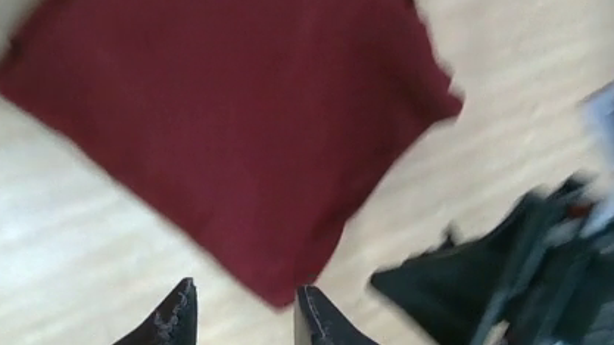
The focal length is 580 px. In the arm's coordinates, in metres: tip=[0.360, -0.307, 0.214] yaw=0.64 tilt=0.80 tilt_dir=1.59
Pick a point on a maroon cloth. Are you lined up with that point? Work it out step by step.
Maroon cloth: at (228, 55)
Spot straight below the gripper: (64, 176)
Offset right in the image ≈ 0.096 m
Offset up in the image ≈ 0.064 m
Image right, in the arm's axes = (cos(yaw), sin(yaw)) = (cos(0.64), sin(0.64)) = (0.802, 0.597)
Image up, in the arm's axes = (-sin(yaw), cos(yaw)) = (-0.597, 0.802)
Move = offset right × image right + offset up × image up = 0.096 × (0.802, 0.597) + 0.064 × (-0.597, 0.802) = (0.039, 0.109) m
Goal = tip + move = (0.360, -0.307) + (0.039, 0.109) = (0.399, -0.198) m
Distance to move = √(0.039² + 0.109²) = 0.116 m
Lined up (within 0.02 m)? 0.116 ≥ 0.02, so no
